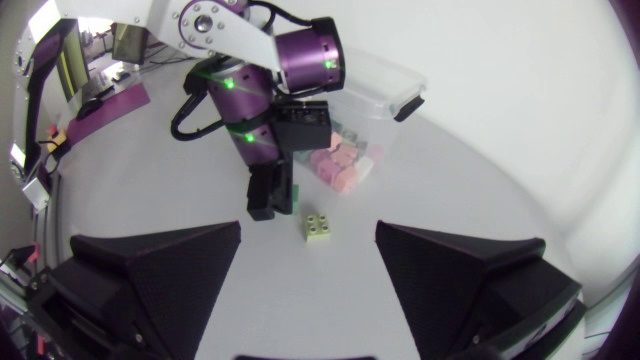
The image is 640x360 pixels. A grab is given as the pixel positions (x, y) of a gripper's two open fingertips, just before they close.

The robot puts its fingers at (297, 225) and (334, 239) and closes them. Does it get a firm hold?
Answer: Yes

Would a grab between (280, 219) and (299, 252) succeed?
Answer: No

